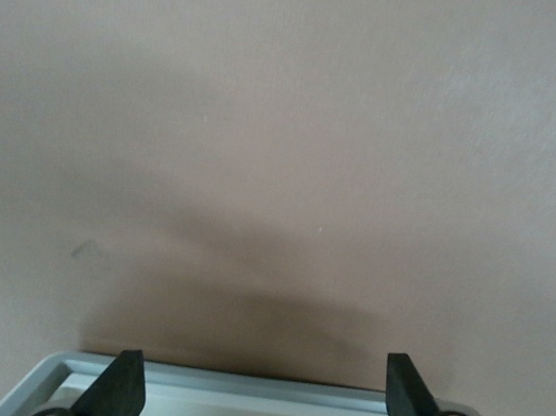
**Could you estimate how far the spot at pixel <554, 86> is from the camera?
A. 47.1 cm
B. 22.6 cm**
B.

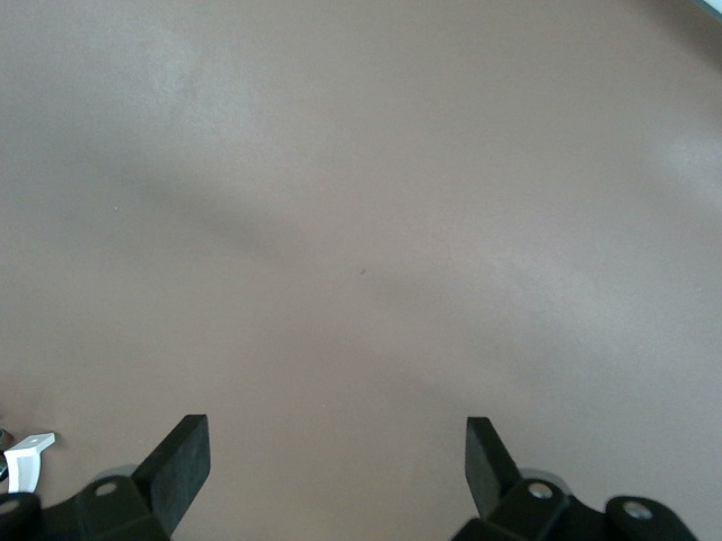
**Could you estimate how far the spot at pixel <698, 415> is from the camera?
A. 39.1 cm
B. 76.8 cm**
A.

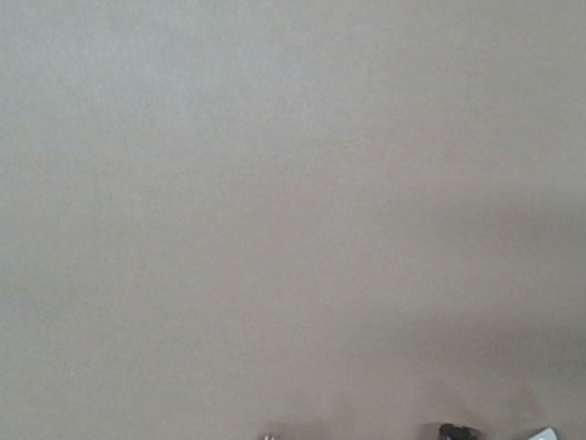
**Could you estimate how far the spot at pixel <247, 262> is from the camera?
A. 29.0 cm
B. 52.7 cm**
B.

